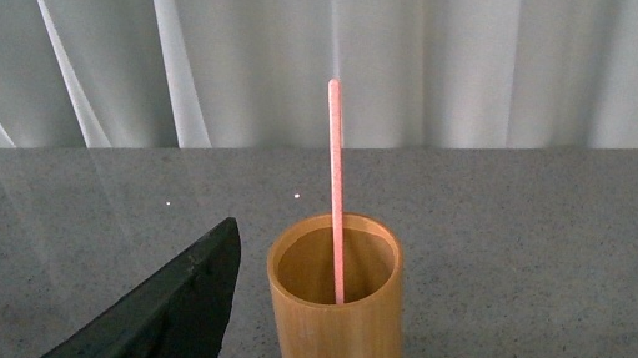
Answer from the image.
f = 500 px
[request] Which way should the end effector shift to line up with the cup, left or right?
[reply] left
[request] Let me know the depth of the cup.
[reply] 11.0 inches
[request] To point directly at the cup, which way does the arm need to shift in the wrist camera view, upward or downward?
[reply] down
